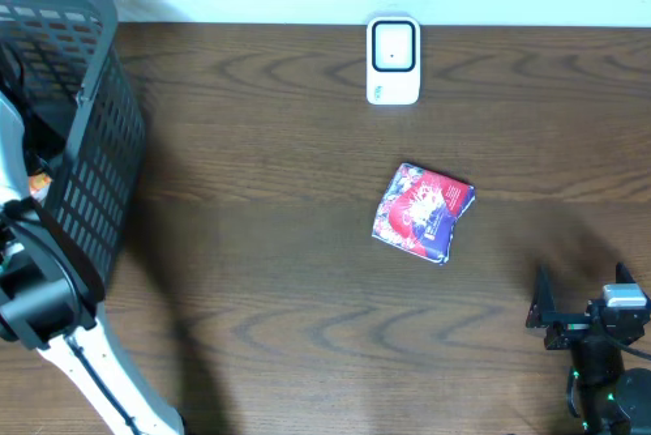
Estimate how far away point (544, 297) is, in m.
0.72
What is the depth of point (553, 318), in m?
0.70
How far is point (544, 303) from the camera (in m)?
0.71
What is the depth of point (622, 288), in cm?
75.8
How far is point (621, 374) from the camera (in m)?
0.60
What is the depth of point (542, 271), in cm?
75.0
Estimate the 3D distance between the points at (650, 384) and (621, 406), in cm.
3.9
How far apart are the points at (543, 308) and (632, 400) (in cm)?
14.6
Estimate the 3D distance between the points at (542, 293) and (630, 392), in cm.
16.1
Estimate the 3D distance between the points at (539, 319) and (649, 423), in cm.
16.3
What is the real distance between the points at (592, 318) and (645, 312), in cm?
6.9
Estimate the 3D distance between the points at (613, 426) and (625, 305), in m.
0.19
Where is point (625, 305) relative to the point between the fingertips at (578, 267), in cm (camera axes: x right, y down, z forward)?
5.7, 4.8, -0.7
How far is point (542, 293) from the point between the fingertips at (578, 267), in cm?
7.8
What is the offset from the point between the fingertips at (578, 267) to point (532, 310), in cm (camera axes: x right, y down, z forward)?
-6.1, 5.4, -0.7
